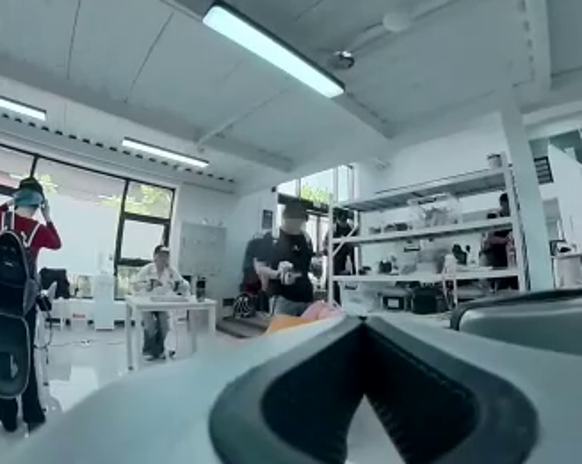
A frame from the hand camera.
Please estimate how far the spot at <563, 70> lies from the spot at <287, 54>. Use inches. around 106.5 in
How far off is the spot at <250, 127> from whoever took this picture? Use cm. around 338.7 cm
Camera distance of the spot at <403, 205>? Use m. around 2.926 m
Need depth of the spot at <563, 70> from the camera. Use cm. around 144.1 cm
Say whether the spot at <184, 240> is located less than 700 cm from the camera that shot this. yes
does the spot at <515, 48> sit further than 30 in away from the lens yes
